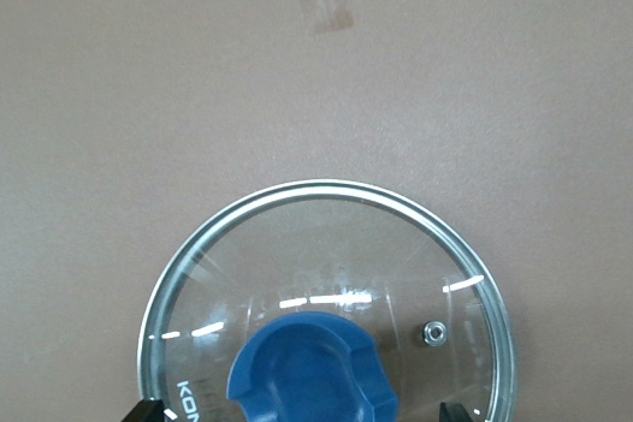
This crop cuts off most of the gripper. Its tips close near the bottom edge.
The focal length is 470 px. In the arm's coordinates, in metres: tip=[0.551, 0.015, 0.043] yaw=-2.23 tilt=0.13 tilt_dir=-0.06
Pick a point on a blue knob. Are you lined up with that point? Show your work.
Blue knob: at (309, 385)
Spot straight below the gripper: (304, 411)
Offset right in the picture ≈ 0.002 m
Offset up in the picture ≈ 0.009 m
Picture right, in the arm's axes = (cos(yaw), sin(yaw)) = (cos(-2.23), sin(-2.23)) = (-0.612, -0.790)
Picture up, in the arm's axes = (-sin(yaw), cos(yaw)) = (0.790, -0.612)
Move = offset right · picture right + offset up · picture up = 0.002 · (-0.612, -0.790) + 0.009 · (0.790, -0.612) = (0.006, -0.007) m
Target = tip + move = (0.551, 0.015) + (0.006, -0.007) = (0.557, 0.008) m
Length of the move = √(0.006² + (-0.007)²) = 0.009 m
Lined up (within 0.02 m)? 0.009 < 0.02, so yes
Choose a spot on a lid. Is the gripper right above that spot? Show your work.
Lid: at (312, 272)
Spot straight below the gripper: (304, 411)
Offset right in the picture ≈ -0.003 m
Offset up in the picture ≈ 0.046 m
Picture right, in the arm's axes = (cos(yaw), sin(yaw)) = (cos(-2.23), sin(-2.23)) = (-0.612, -0.790)
Picture up, in the arm's axes = (-sin(yaw), cos(yaw)) = (0.790, -0.612)
Move = offset right · picture right + offset up · picture up = -0.003 · (-0.612, -0.790) + 0.046 · (0.790, -0.612) = (0.038, -0.026) m
Target = tip + move = (0.551, 0.015) + (0.038, -0.026) = (0.589, -0.011) m
Length of the move = √(0.038² + (-0.026)²) = 0.046 m
Lined up (within 0.02 m)? 0.046 ≥ 0.02, so no
